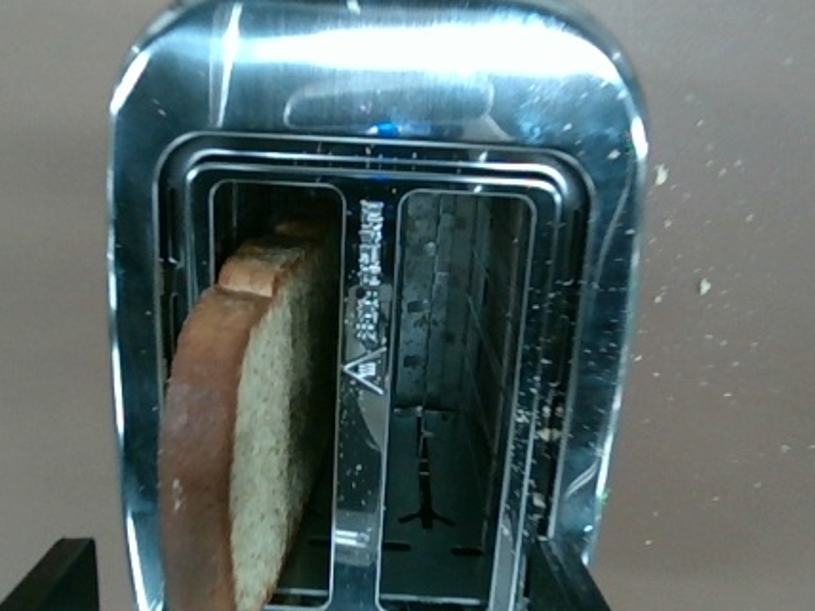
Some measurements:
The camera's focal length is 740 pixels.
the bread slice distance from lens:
18.7 cm
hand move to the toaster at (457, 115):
Right by 3.5 cm / up by 10.1 cm / forward by 3.6 cm
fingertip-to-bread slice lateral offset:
Left by 1.9 cm
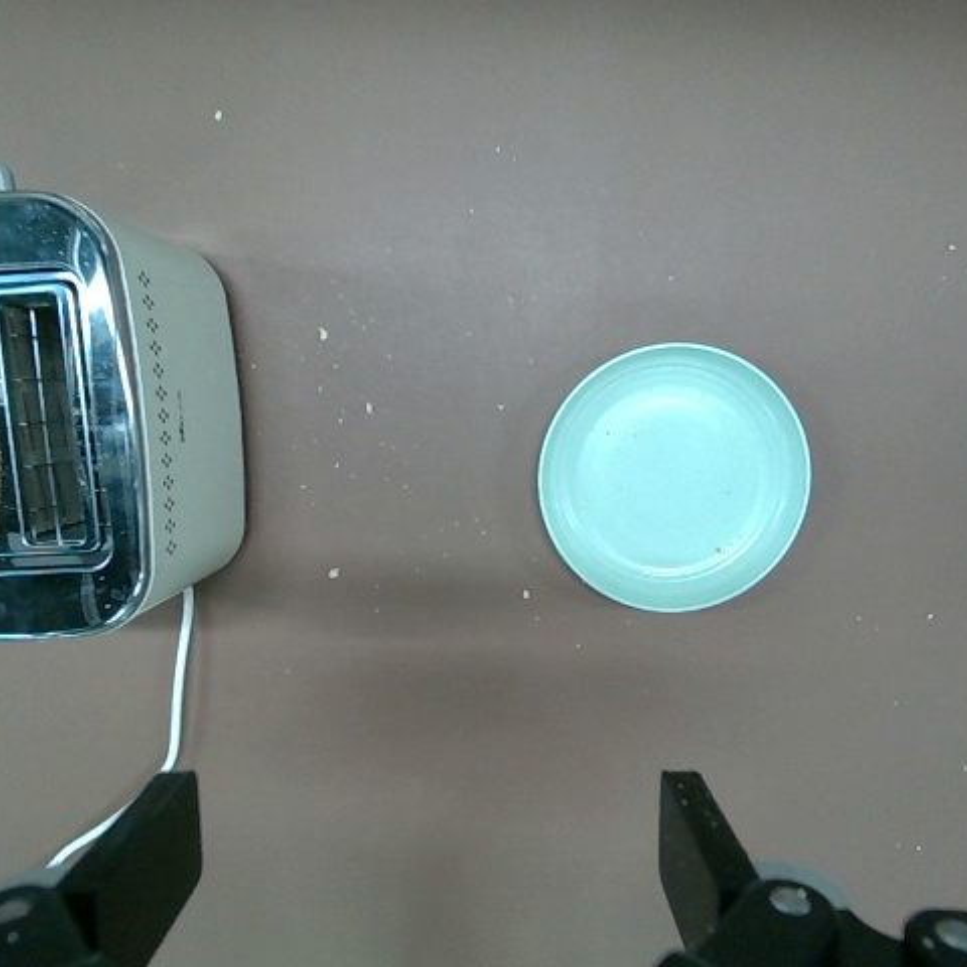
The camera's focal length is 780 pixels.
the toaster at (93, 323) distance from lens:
41.7 cm
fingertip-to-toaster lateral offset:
Left by 19.9 cm
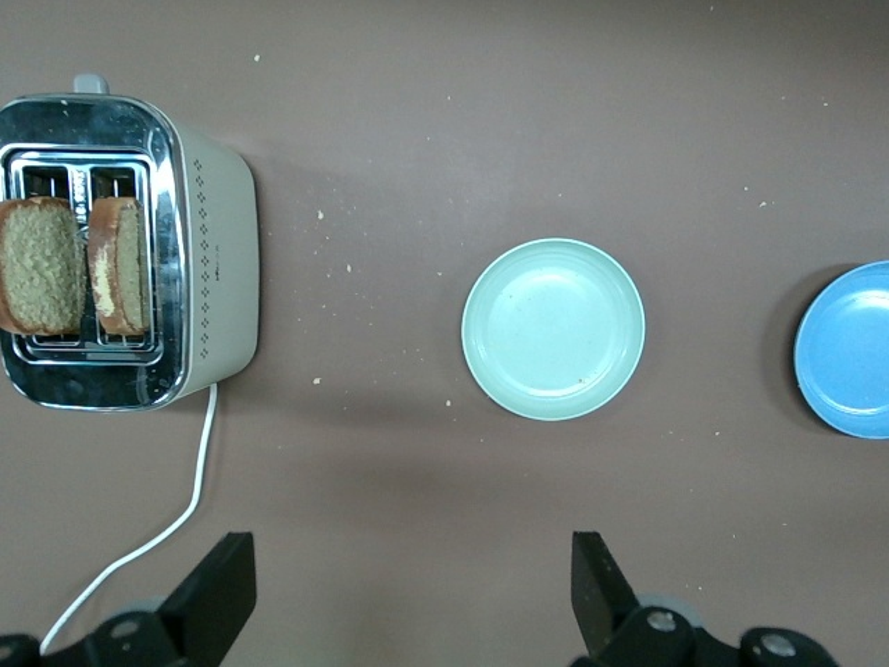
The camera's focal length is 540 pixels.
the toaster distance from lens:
40.6 cm
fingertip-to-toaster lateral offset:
Left by 26.7 cm
